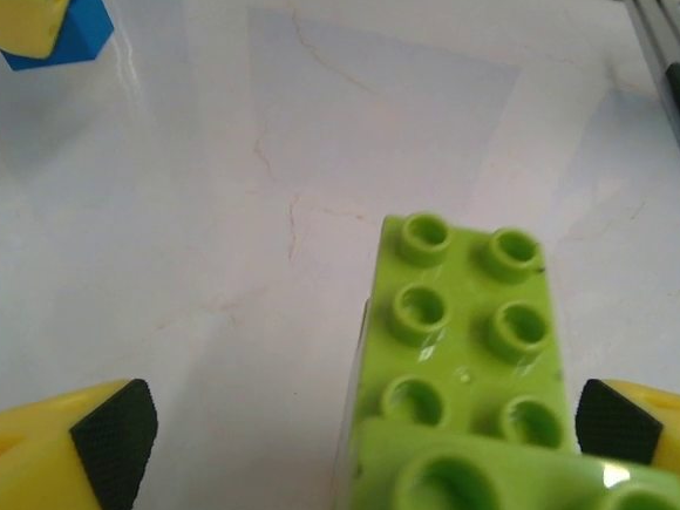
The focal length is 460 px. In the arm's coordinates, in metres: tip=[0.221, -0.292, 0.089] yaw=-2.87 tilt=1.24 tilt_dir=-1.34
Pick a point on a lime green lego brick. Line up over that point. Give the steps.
Lime green lego brick: at (460, 359)
Where the gripper would land: (365, 404)
Offset right in the picture ~ 0.013 m
Offset up in the picture ~ -0.003 m
Picture right, in the arm's axes = (cos(yaw), sin(yaw)) = (cos(-2.87), sin(-2.87)) = (-0.963, -0.268)
Picture up, in the arm's axes = (-sin(yaw), cos(yaw)) = (0.268, -0.963)
Move = offset right * picture right + offset up * picture up = 0.013 * (-0.963, -0.268) + (-0.003) * (0.268, -0.963) = (-0.013, -0.001) m
New position = tip + move = (0.221, -0.292) + (-0.013, -0.001) = (0.208, -0.293) m
Length of the move = sqrt((-0.013)**2 + (-0.001)**2) = 0.013 m
Lined up before moving (within 0.02 m)? 0.013 < 0.02, so yes
